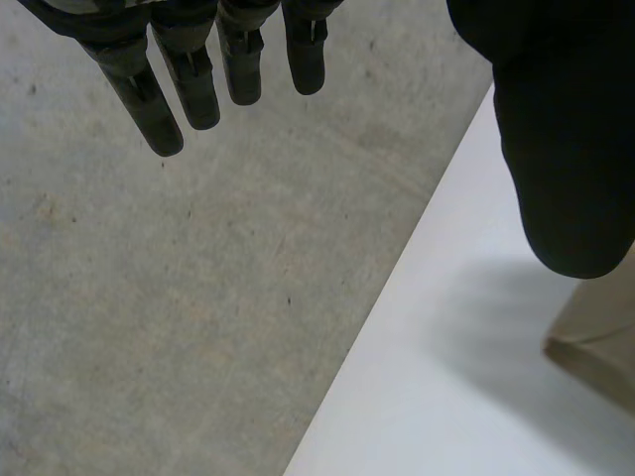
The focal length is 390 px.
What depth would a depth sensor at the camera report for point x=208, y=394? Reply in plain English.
The distance from the camera to point x=208, y=394 is 0.481 metres.
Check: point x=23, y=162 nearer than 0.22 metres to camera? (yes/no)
No
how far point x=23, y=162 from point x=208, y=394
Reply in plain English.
The segment joining point x=23, y=162 and point x=208, y=394 has a length of 0.354 metres.
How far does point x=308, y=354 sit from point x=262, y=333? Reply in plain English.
Point x=262, y=333 and point x=308, y=354 are 0.064 metres apart.
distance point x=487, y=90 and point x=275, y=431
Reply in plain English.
Point x=487, y=90 and point x=275, y=431 sit about 0.532 metres from each other.
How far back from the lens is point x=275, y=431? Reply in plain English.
The photo places point x=275, y=431 at a depth of 0.491 metres.
